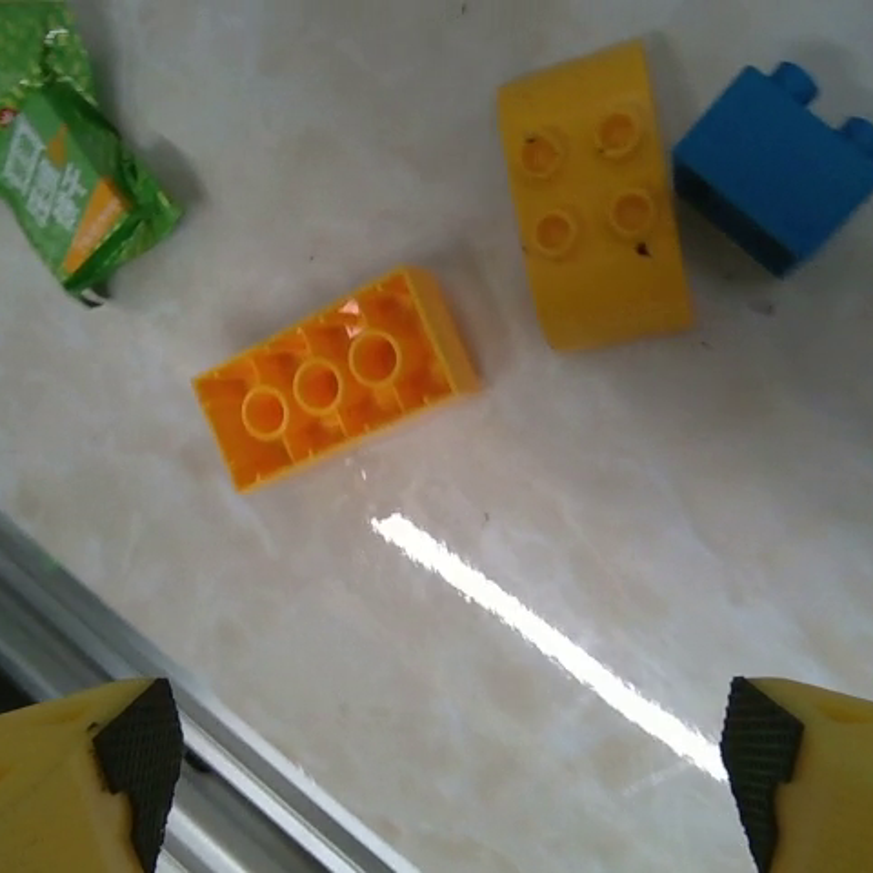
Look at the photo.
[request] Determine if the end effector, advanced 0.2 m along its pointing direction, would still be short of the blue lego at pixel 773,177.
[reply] no
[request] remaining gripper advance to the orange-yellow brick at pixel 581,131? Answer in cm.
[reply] 9.1
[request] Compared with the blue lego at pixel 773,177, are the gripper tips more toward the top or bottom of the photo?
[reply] bottom
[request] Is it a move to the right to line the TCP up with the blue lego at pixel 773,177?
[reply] yes
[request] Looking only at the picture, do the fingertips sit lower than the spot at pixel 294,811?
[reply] no
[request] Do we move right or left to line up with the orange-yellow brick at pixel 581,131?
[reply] right
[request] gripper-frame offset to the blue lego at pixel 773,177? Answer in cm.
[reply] right: 5.7, up: 6.0, forward: 6.5
